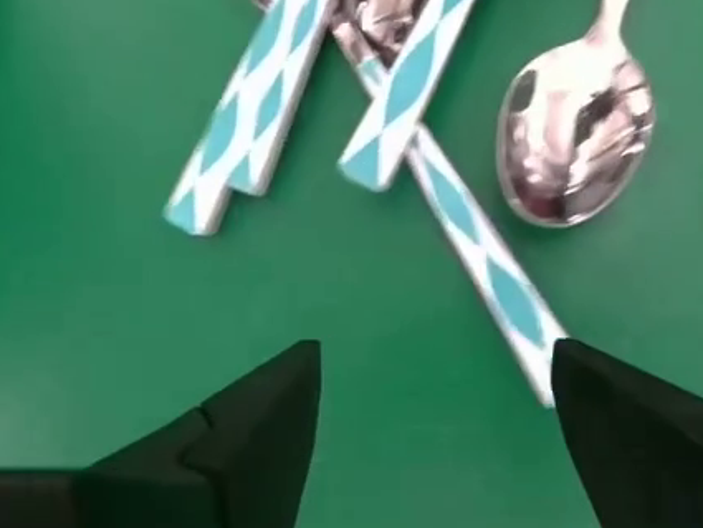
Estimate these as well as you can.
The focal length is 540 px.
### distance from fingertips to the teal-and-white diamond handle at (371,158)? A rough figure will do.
Around 7cm, I'd say.

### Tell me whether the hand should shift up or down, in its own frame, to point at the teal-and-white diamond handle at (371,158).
You'd move up.

